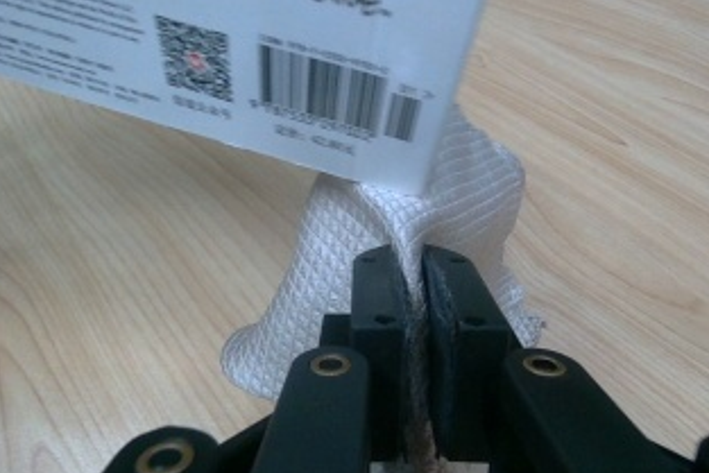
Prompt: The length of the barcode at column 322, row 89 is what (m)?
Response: About 0.024 metres

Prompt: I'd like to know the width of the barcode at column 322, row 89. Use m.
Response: About 0.011 metres

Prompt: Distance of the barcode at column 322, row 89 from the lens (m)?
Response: About 0.094 metres

